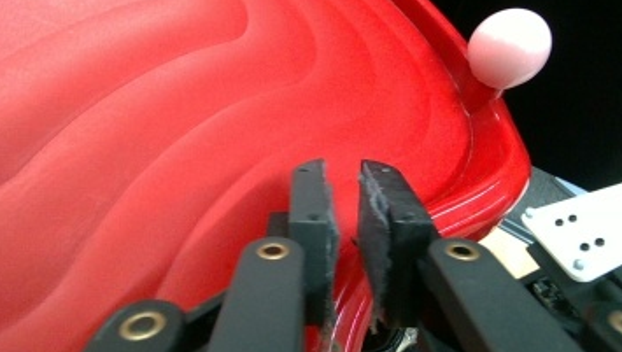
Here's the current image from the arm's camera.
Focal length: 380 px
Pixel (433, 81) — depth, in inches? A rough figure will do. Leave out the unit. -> 7
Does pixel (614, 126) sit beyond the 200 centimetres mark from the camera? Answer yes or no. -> no
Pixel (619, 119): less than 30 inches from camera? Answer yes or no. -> no
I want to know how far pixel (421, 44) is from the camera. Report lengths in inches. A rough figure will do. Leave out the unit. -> 7
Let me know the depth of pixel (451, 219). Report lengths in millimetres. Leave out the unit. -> 124
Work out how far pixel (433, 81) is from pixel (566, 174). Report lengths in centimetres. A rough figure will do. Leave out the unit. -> 124
